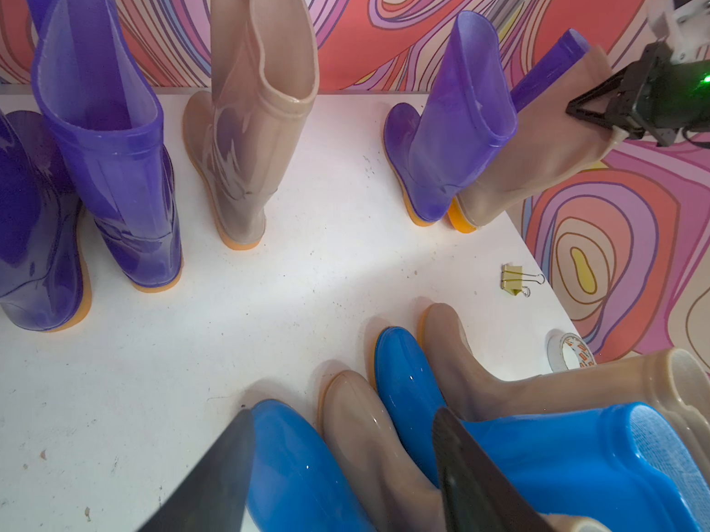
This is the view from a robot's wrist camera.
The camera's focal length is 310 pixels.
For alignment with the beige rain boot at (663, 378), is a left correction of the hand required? Nope
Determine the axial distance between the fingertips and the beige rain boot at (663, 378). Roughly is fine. 99 mm
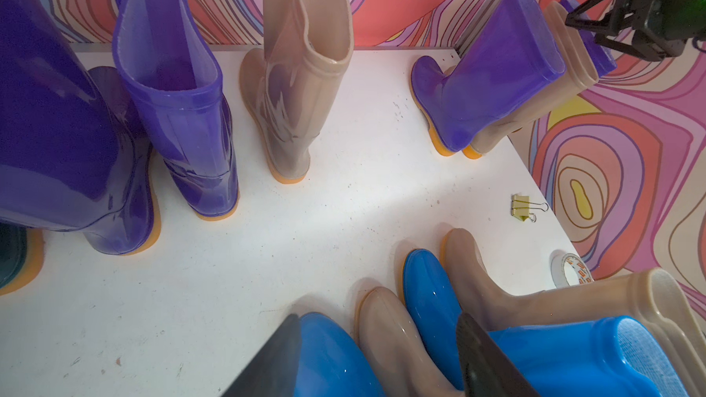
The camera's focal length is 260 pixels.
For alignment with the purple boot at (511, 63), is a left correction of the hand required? Nope
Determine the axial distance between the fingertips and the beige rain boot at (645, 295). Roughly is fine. 99 mm
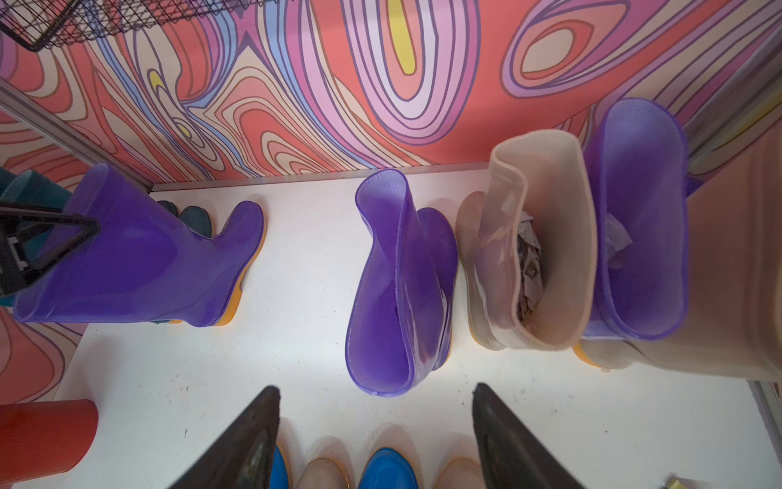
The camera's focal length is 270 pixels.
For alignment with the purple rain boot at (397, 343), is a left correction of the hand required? Nope
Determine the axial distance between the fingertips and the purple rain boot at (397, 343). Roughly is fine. 73 mm
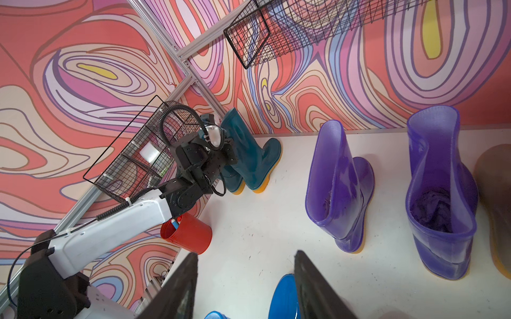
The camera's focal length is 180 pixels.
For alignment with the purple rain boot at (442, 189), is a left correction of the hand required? Nope
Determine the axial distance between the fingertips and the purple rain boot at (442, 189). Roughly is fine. 192 mm
